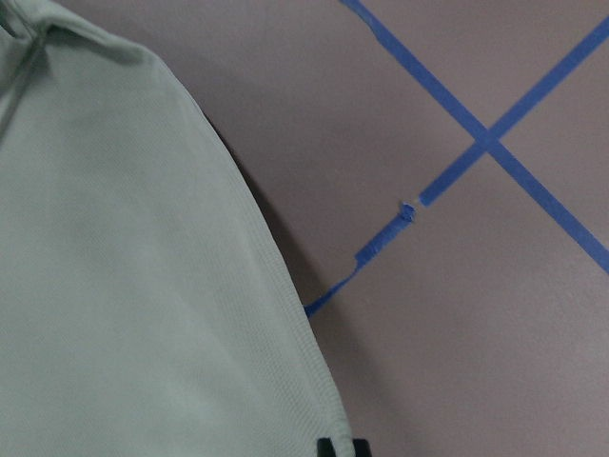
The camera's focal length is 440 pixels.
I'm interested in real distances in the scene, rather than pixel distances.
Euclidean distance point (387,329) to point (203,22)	26.0 cm
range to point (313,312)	31.6 cm
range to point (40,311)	33.8 cm
